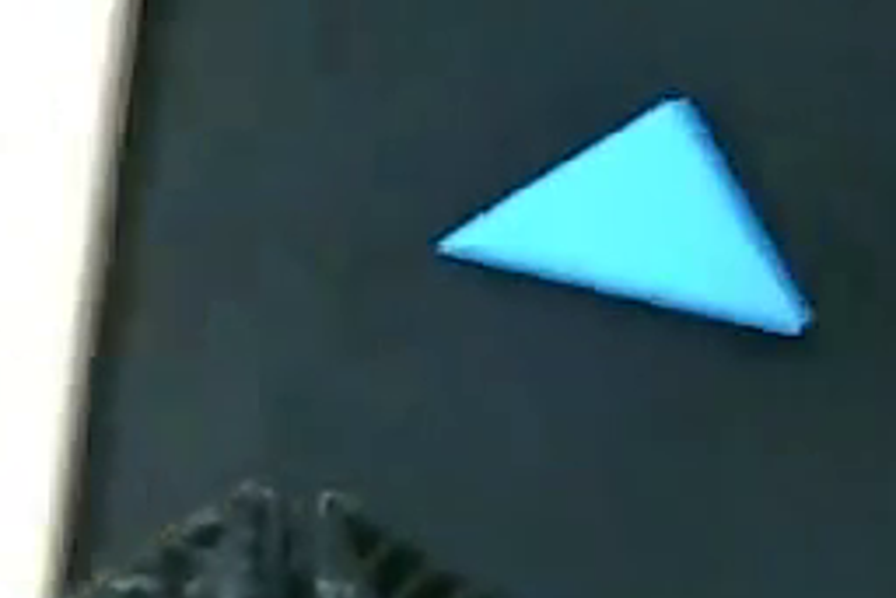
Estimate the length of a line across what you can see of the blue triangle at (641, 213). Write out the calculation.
True span ≈ 2.6 cm
Endpoints: (621, 300), (668, 99)
Apparent span = √((668 − 621)² + (300 − 99)²) = 206 px
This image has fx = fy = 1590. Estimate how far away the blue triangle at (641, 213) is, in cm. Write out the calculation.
Distance from the camera = focal length × true span ÷ apparent span = 1590 × 2.6 ÷ 206 = 20.1 cm
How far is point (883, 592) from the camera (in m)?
0.217
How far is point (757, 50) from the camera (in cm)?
21.0
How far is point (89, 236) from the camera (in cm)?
21.1
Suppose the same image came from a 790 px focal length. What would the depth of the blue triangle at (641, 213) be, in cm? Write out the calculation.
Distance from the camera = focal length × true span ÷ apparent span = 790 × 2.6 ÷ 206 = 10.0 cm
